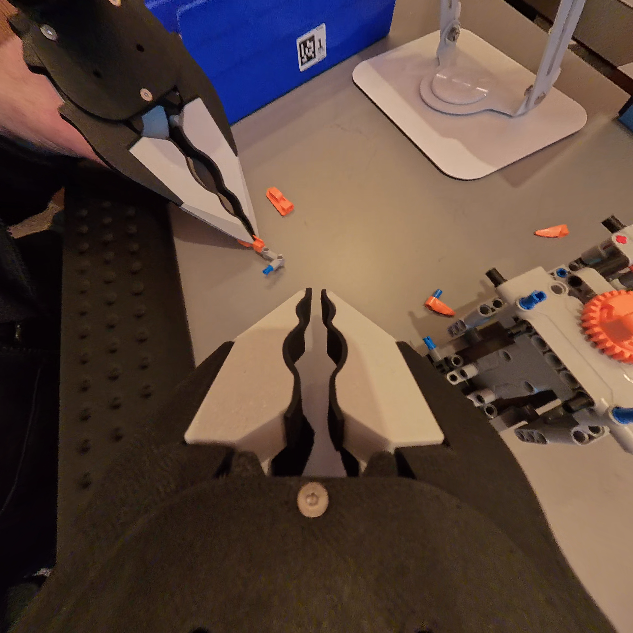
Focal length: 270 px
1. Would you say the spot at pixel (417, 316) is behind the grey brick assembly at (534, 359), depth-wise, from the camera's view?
Yes.
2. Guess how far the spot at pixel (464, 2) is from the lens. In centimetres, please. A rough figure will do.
About 37 centimeters.
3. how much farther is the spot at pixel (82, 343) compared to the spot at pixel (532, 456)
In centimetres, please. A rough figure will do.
About 4 centimeters.
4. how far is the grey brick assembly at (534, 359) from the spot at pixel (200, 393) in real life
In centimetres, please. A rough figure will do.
About 13 centimeters.
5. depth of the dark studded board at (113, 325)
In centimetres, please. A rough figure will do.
About 21 centimeters.
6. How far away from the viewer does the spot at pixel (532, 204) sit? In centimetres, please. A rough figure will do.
About 24 centimeters.
